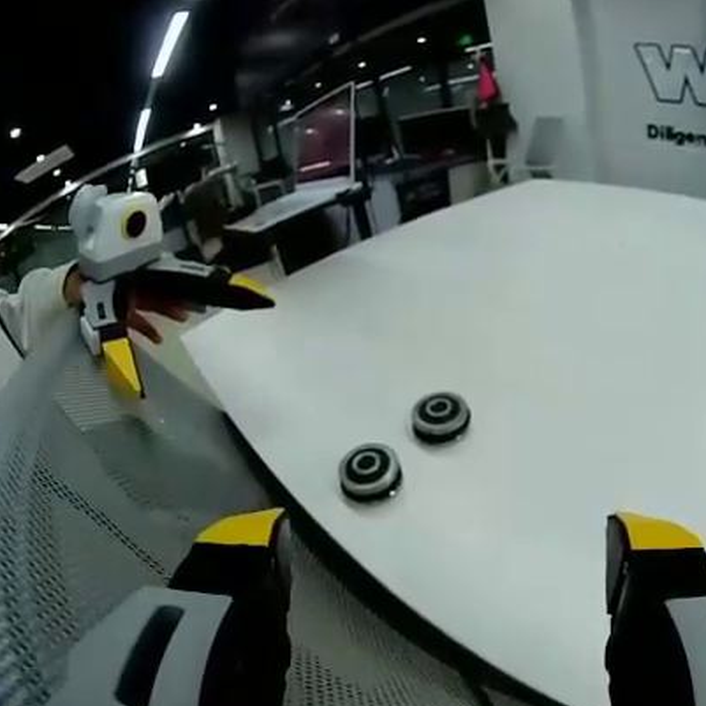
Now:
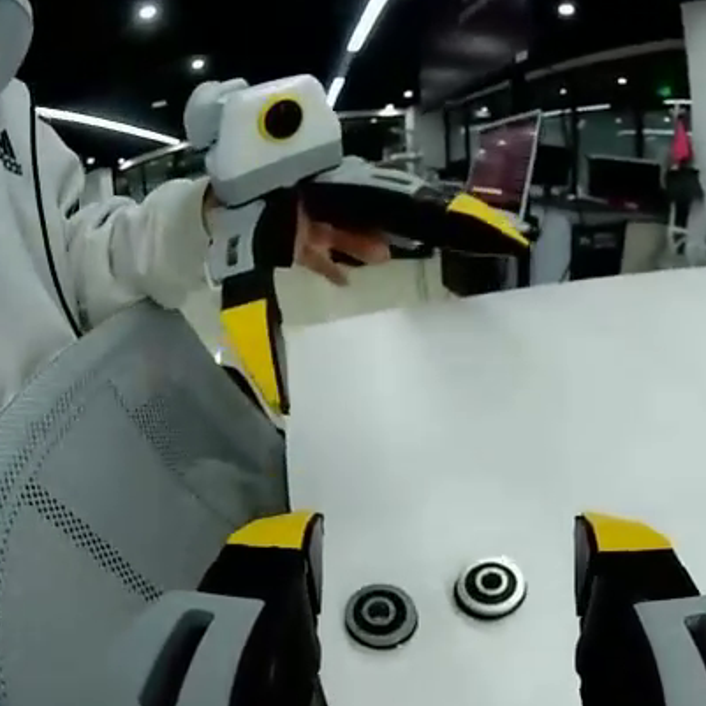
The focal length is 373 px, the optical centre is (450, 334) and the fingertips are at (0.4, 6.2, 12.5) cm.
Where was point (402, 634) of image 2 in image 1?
[391, 478]
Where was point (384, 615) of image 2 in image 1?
[372, 466]
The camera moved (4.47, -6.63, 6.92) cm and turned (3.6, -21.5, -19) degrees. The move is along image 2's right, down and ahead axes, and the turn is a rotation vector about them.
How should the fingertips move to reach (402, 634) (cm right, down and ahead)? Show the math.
Same point in image 1: (391, 478)
Lens distortion: too large to triangulate
Depth by eye: about 15.4 cm
Right of the camera: about -2.6 cm
Down from the camera: about 16.5 cm
From the fingertips = (right, down, depth) - fingertips = (-2.6, 16.5, 15.4) - (0.4, 6.2, 12.5) = (-3.0, 10.3, 2.9) cm
Between the fingers? no
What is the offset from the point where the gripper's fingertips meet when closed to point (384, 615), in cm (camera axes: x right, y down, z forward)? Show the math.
Same point in image 1: (372, 466)
Lens distortion: too large to triangulate
Depth by eye: about 16.4 cm
Right of the camera: about -3.7 cm
Down from the camera: about 15.8 cm
From the fingertips = (right, down, depth) - fingertips = (-3.7, 15.8, 16.4) - (0.4, 6.2, 12.5) = (-4.1, 9.6, 3.9) cm
Between the fingers? no
